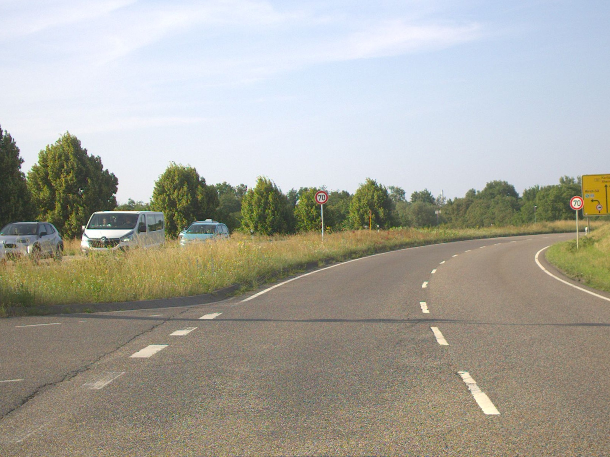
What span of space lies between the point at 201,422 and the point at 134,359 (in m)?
4.85

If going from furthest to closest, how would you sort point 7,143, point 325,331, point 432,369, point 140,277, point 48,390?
point 7,143
point 140,277
point 325,331
point 432,369
point 48,390

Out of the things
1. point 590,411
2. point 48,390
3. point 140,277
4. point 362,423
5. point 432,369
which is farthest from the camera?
point 140,277

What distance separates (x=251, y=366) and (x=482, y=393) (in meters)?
3.10

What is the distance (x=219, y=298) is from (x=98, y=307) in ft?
13.3

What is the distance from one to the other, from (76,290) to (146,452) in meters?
13.8

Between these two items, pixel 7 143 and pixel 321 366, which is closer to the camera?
pixel 321 366

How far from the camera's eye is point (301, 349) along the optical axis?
1615 cm

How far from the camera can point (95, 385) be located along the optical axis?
1245 cm

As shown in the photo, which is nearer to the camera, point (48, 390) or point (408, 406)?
point (408, 406)

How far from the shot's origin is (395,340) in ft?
56.9

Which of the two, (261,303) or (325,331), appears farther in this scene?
(261,303)

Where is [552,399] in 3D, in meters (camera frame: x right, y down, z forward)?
(2.20, 1.51, 11.58)

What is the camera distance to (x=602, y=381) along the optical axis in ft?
42.3

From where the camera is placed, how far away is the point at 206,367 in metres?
14.1

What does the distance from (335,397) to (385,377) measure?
1.81 metres

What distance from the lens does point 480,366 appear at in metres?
14.2

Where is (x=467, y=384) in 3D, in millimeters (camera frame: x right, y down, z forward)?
(1574, 1506, 12666)

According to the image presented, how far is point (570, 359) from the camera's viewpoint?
14.8 m

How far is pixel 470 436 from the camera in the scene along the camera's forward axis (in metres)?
9.43

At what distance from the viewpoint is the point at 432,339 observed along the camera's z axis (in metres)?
17.5

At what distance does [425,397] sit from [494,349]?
4.59m

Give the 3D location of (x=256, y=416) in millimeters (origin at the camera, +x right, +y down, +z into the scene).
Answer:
(-393, 1501, 10470)
